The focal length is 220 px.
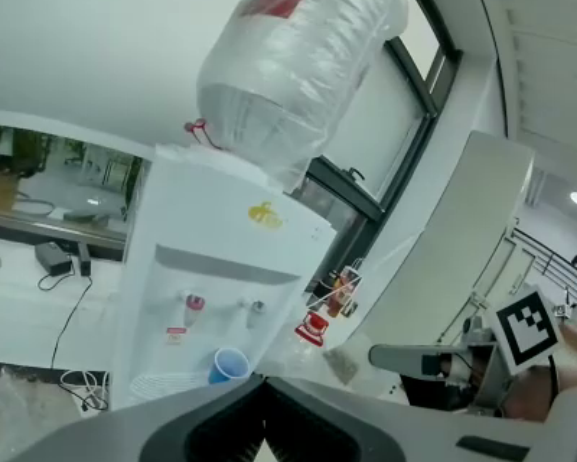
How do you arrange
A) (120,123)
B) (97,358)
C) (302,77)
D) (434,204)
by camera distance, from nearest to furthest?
(302,77), (97,358), (120,123), (434,204)

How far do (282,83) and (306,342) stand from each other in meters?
0.743

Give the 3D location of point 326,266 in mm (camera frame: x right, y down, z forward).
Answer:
(286, 256, 1601)

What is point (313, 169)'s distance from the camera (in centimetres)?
105.3

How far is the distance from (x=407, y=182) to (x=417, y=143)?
284 millimetres

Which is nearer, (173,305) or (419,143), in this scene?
(173,305)

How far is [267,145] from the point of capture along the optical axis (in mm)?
326

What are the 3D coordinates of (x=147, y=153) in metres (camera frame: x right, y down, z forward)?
(-0.496, -0.301, 0.697)

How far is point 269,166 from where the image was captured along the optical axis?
34.9 centimetres

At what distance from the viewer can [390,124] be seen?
4.278 ft

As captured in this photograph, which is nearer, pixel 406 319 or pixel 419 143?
pixel 406 319

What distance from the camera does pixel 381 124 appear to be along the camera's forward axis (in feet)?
4.143

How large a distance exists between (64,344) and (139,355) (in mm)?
436

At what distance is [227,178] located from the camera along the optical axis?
239 mm

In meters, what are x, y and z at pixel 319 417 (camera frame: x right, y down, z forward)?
(0.013, 0.064, 0.059)

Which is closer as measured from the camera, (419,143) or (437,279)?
(437,279)

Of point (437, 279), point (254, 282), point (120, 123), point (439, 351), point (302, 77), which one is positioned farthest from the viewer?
point (437, 279)

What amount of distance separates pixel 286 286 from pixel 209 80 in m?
0.360

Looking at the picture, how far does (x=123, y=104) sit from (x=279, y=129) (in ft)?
2.139

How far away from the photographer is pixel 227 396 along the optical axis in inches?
2.78

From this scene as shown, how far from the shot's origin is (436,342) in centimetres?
103.3

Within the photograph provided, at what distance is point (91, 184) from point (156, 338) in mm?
796

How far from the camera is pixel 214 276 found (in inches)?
12.39
